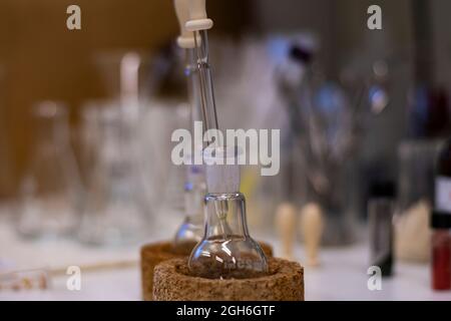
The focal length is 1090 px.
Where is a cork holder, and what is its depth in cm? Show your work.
Pixel: (228, 290)
Endpoints: (153, 284), (302, 284)
Span in the image = 302 - 153 = 149 px
True span ≈ 8.6 cm
Distance from the camera = focal length × true span / span in the image = 1090 × 8.6 / 149 = 62.9 cm
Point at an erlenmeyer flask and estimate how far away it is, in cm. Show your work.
Pixel: (50, 177)
Endpoints: (47, 236), (53, 101)
Span in the image = √((53 - 47)² + (236 - 101)²) = 135 px
True span ≈ 12.6 cm
Distance from the camera = focal length × true span / span in the image = 1090 × 12.6 / 135 = 101.7 cm
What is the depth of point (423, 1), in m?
0.96
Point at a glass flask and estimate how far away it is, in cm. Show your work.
Pixel: (112, 183)
Endpoints: (112, 244), (113, 104)
Span in the image = √((113 - 112)² + (244 - 104)²) = 140 px
True span ≈ 12.3 cm
Distance from the camera = focal length × true span / span in the image = 1090 × 12.3 / 140 = 95.8 cm
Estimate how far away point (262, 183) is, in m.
0.97
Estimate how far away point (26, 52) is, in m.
1.31
